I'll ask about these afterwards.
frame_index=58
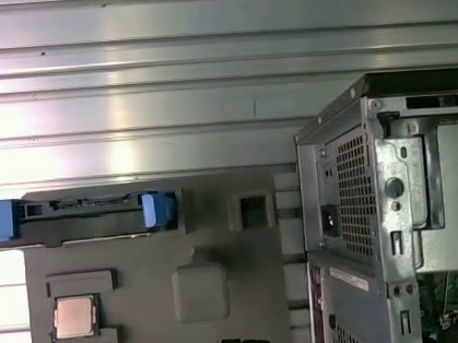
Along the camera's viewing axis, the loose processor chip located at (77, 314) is 35 centimeters out.
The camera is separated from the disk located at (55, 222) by 22 centimeters.
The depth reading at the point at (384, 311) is 21 centimeters.
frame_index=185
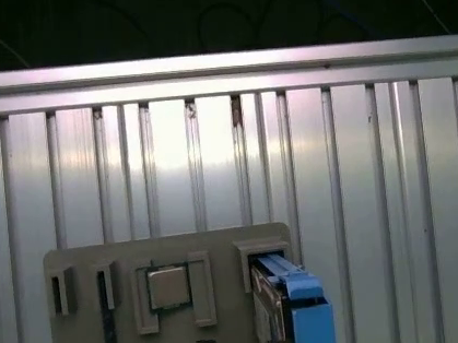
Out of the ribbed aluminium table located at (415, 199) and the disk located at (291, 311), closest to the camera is the disk.
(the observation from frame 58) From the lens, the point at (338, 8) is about 40 centimeters away.
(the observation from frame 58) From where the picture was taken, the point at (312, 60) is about 40 centimeters away.
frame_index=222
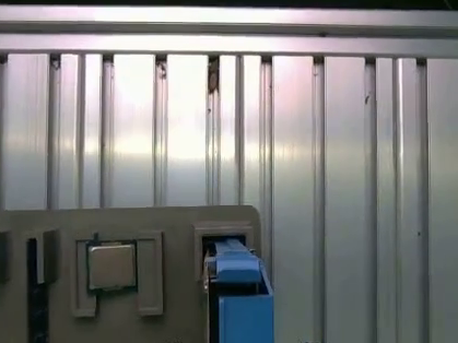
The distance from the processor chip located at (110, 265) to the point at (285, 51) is 21 centimeters.
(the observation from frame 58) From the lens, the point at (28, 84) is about 38 centimeters away.
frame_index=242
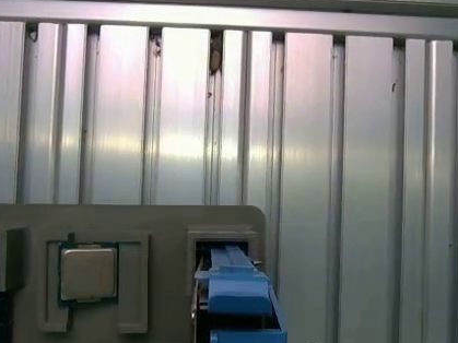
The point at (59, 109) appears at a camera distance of 28 centimeters.
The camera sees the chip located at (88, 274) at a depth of 25 centimeters.
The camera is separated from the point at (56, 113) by 28 centimeters.
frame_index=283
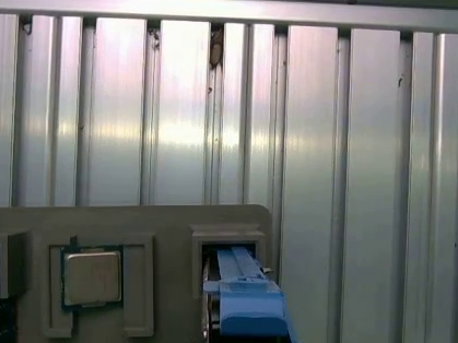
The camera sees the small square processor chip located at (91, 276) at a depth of 25 centimeters.
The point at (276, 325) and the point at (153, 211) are 16 centimeters apart.
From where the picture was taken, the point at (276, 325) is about 11 centimeters away.
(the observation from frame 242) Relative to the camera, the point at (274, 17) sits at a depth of 29 centimeters.
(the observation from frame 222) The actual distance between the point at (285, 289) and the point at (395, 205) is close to 11 centimeters.
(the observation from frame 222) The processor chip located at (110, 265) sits 30 centimeters from the camera.
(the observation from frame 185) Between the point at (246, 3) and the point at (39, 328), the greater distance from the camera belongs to the point at (246, 3).
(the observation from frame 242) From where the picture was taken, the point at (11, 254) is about 24 centimeters away.
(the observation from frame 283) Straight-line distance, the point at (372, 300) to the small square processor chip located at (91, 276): 17 centimeters.
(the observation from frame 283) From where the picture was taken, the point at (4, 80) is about 27 centimeters away.
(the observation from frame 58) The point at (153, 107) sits 38 centimeters from the camera.
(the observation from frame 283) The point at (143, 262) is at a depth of 25 centimeters.
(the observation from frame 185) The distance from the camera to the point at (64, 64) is 119 centimeters.
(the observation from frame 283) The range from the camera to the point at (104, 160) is 27 centimeters.
